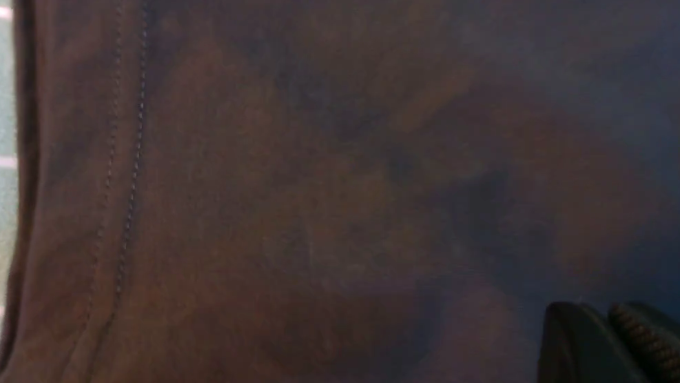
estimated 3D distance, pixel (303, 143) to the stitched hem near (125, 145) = 5 cm
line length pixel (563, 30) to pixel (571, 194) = 4 cm
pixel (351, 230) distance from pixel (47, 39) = 10 cm
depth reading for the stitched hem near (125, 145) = 17 cm
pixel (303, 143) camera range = 17 cm
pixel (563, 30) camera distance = 17 cm
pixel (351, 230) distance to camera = 16 cm
